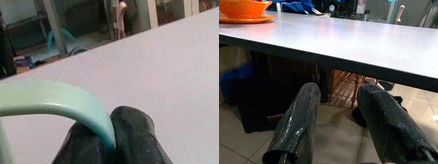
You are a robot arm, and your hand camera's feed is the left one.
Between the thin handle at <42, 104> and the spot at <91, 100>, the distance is 1.3 cm.
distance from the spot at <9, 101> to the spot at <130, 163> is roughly 3.7 cm
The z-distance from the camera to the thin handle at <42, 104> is 7.5 cm.
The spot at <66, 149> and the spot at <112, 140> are 1.2 cm apart.
